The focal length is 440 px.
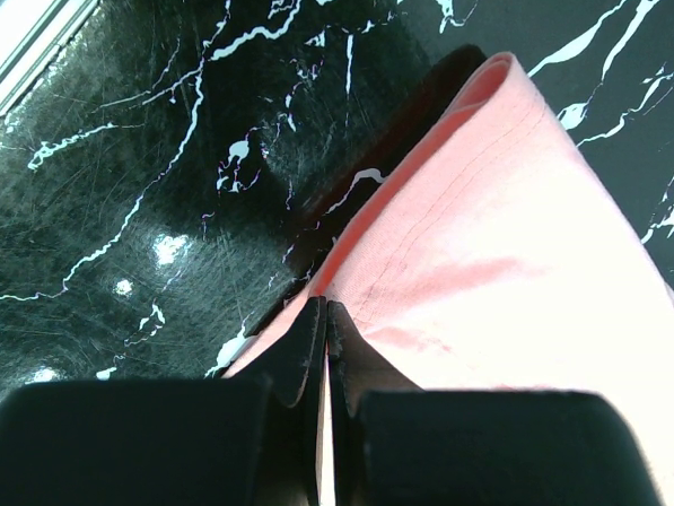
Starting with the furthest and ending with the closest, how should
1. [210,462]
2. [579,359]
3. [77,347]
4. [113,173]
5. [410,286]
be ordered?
[579,359]
[410,286]
[77,347]
[113,173]
[210,462]

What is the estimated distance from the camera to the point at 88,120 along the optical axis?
0.407 ft

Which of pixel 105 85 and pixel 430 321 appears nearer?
pixel 105 85

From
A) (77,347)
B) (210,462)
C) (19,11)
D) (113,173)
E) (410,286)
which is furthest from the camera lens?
(410,286)

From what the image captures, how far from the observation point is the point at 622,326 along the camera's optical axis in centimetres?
25.7

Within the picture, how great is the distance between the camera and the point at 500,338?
0.755ft

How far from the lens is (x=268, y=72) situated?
133mm

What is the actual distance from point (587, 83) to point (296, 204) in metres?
0.12

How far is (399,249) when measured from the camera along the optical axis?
17.4 centimetres

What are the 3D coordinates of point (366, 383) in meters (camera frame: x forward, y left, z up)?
(0.080, -0.005, -0.024)

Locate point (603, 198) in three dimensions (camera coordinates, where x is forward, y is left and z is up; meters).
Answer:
(0.190, -0.116, 0.024)

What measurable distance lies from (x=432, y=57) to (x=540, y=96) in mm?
41

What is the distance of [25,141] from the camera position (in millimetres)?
122

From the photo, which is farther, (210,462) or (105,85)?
(105,85)

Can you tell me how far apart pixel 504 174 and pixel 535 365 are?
0.14 m

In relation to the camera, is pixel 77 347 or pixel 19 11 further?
pixel 77 347

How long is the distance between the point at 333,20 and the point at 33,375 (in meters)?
0.16

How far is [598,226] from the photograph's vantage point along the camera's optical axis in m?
0.20

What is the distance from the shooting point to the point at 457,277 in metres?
0.20

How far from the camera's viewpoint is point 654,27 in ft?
0.56

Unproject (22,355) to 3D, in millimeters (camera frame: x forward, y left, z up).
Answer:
(155, 113, -37)

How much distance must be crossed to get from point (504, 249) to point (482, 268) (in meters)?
0.01

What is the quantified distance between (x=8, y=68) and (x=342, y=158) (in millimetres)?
98
